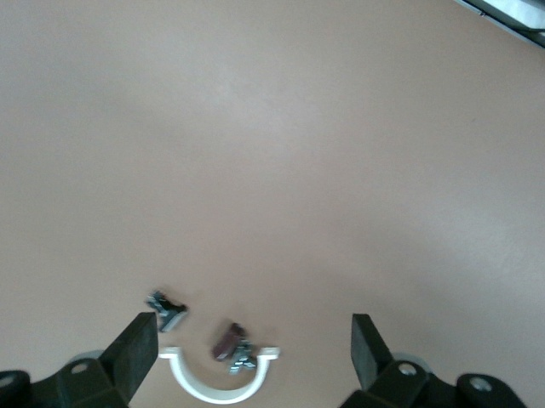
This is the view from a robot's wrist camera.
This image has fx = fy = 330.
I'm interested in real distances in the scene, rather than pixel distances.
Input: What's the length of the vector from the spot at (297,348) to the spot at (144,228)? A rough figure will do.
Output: roughly 32 cm
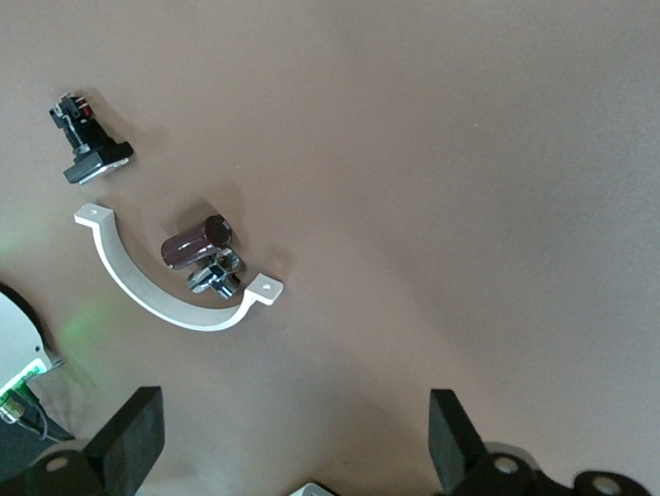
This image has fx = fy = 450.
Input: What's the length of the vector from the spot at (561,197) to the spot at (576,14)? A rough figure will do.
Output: roughly 10 cm
